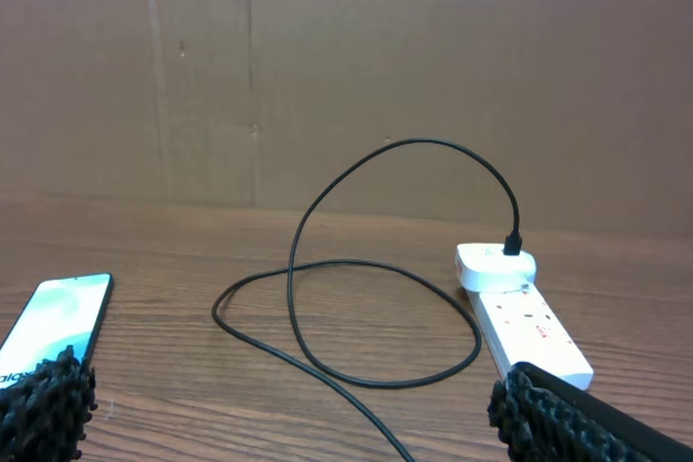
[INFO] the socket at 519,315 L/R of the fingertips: right
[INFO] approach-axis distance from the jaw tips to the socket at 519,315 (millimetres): 232
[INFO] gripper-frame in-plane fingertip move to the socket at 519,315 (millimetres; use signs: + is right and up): 189, -151
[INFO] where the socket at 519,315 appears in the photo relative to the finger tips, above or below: above
